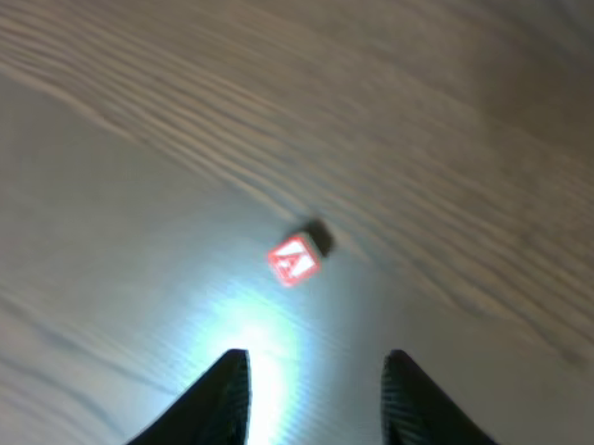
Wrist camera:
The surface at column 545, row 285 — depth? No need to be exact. About 30 centimeters from the camera.
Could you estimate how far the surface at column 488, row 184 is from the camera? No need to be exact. Close to 31 centimeters.
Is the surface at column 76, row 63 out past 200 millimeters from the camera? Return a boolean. true
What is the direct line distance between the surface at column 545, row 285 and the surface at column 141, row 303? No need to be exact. About 33 centimeters, straight-line.
